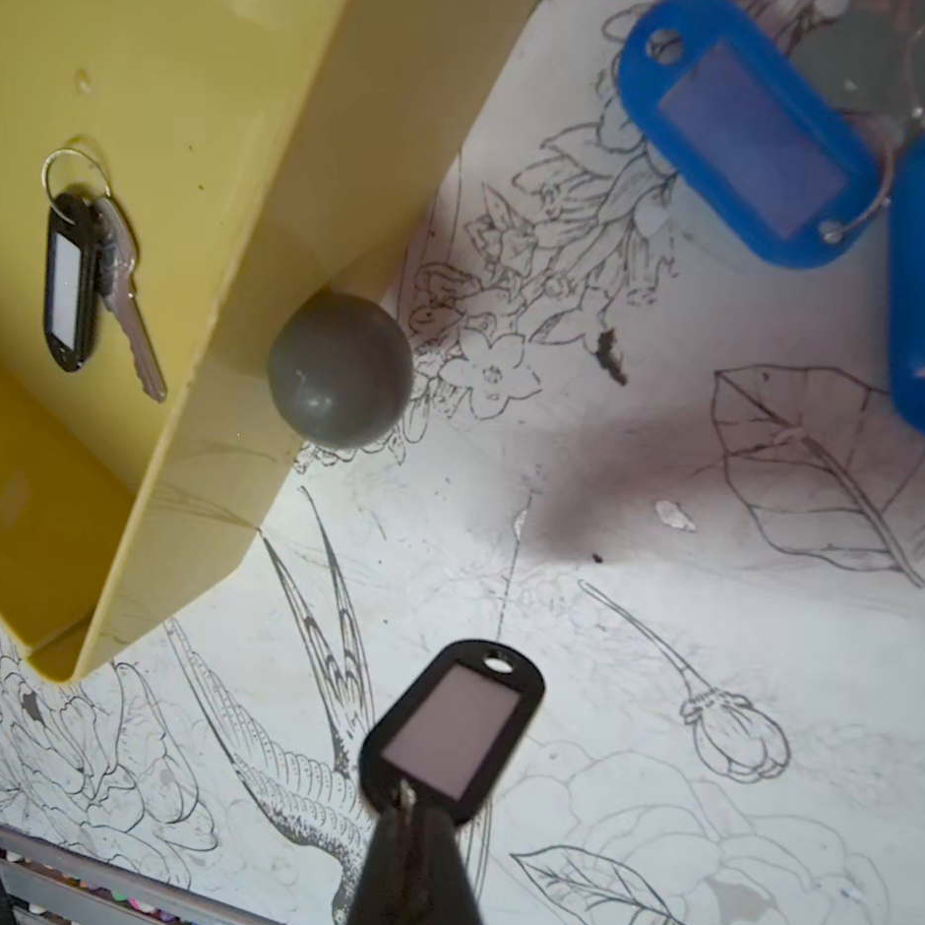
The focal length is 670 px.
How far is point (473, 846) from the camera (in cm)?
19.3
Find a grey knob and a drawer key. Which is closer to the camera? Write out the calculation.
Grey knob: pixel (339, 370), depth: about 12.2 cm
Drawer key: pixel (75, 281), depth: about 19.1 cm
Compare the depths: 12.2 < 19.1
Answer: grey knob
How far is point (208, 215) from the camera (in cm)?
17.0
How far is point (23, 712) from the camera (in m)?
0.300
